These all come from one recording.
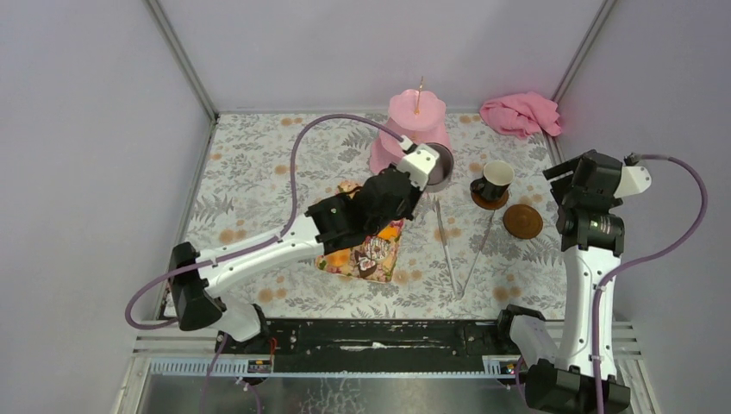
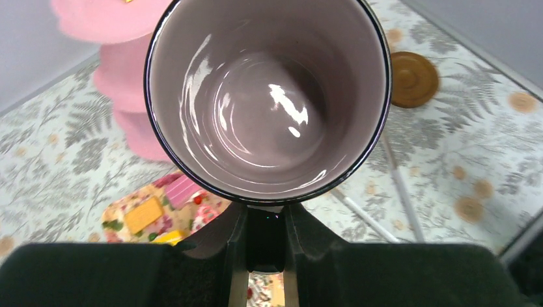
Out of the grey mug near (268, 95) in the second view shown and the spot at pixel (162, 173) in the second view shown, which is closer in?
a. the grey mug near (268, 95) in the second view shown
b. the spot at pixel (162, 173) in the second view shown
a.
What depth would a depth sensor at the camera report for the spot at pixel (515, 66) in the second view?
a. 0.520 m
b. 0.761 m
a.
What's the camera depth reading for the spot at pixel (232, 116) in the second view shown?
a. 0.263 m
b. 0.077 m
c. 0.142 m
c.
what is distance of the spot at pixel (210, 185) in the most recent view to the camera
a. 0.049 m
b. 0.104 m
b.
